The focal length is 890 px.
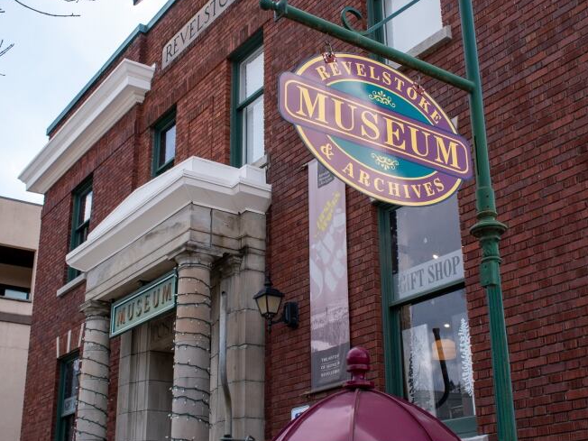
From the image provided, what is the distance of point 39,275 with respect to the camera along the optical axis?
726 inches

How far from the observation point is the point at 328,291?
391 inches

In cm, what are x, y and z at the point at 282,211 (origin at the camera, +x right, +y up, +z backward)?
(-14, 11, -1122)

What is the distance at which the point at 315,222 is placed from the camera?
10.5 metres

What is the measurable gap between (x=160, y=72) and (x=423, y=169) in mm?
10318

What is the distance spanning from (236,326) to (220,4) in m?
5.71

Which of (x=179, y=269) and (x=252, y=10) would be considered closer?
(x=179, y=269)

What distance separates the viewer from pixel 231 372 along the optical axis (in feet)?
35.0

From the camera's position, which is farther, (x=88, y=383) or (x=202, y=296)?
(x=88, y=383)

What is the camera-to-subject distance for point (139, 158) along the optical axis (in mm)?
15353

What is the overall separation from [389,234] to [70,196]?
9.91 meters

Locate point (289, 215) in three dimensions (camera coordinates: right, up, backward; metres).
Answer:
(-0.06, 0.06, -11.08)

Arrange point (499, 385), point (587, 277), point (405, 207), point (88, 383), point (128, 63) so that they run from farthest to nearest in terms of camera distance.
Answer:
1. point (128, 63)
2. point (88, 383)
3. point (405, 207)
4. point (587, 277)
5. point (499, 385)

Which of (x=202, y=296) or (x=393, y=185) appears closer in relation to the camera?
(x=393, y=185)

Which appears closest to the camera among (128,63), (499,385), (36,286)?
(499,385)

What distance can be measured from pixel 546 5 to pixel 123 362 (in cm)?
800

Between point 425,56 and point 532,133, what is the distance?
79.1 inches

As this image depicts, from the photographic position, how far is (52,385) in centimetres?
1625

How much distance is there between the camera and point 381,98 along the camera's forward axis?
5.89m

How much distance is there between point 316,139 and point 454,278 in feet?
12.4

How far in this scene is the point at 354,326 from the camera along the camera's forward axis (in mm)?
9528

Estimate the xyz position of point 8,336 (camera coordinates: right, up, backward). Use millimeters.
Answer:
(-9050, -3689, -28212)

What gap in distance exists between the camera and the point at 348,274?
32.1ft
